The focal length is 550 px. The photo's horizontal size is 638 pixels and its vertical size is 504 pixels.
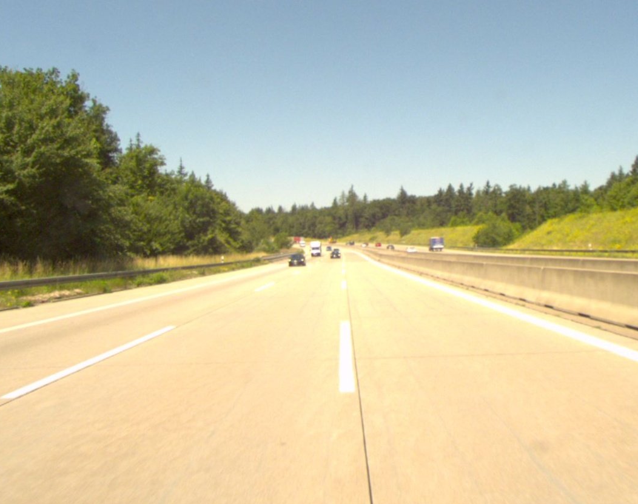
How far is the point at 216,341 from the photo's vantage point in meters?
10.9

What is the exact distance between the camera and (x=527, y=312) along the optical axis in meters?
13.5

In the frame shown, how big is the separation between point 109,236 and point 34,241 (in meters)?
12.6

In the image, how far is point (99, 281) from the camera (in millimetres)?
25804

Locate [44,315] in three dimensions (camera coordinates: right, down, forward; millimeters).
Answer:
(-8035, 1908, 16945)

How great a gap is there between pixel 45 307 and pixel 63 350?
1077 centimetres

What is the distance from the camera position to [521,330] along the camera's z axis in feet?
34.9

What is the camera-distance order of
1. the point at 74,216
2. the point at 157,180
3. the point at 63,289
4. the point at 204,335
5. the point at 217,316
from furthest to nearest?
the point at 157,180, the point at 74,216, the point at 63,289, the point at 217,316, the point at 204,335

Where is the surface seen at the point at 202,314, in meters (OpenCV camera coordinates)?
(-3.16, 1.77, 15.69)

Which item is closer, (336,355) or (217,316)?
(336,355)

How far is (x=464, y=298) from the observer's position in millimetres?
17807

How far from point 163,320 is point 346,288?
11184 mm

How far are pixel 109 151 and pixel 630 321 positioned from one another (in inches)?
3060

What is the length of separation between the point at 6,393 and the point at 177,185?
228 ft

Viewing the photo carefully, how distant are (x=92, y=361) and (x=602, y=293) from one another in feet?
31.6

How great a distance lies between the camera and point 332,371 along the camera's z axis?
25.3 feet

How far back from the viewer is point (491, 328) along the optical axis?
11.1 metres

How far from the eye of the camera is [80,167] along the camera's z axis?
2929cm

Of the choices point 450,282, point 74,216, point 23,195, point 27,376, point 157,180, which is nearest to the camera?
point 27,376

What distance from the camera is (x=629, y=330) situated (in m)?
9.48

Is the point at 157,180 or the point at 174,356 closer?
the point at 174,356

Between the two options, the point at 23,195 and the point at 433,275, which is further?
the point at 433,275

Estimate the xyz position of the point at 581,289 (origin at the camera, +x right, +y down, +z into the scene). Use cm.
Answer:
(590, 84, 1191)
